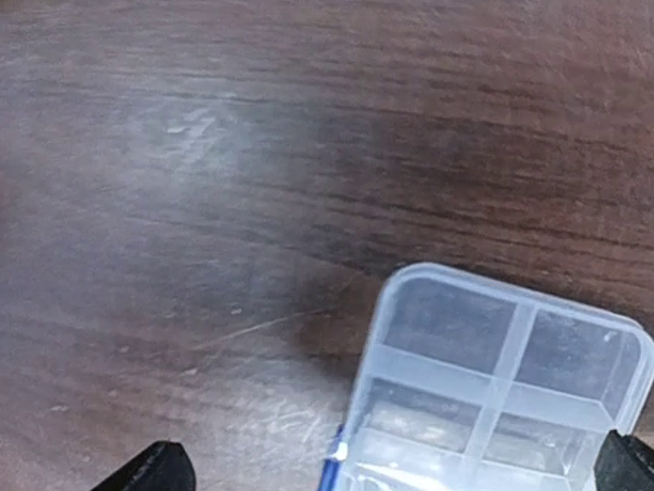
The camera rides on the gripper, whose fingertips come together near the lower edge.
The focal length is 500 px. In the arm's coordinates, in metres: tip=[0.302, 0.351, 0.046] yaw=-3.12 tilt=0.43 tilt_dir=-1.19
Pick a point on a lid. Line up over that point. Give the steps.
Lid: pixel (494, 385)
Going straight down, the gripper lands at: (413, 414)
Error right in the picture ≈ 0.021 m
Error up in the picture ≈ 0.009 m
Picture right, in the arm's axes = (cos(yaw), sin(yaw)) = (cos(-3.12), sin(-3.12)) = (-1.000, -0.022)
Picture up, in the arm's axes = (-sin(yaw), cos(yaw)) = (0.022, -1.000)
Move = error right · picture right + error up · picture up = 0.021 · (-1.000, -0.022) + 0.009 · (0.022, -1.000) = (-0.021, -0.009) m
Target = tip + move = (0.302, 0.351) + (-0.021, -0.009) = (0.281, 0.342) m
Distance to move = √((-0.021)² + (-0.009)²) = 0.023 m
Lined up to begin with (within 0.02 m)? 0.023 ≥ 0.02, so no
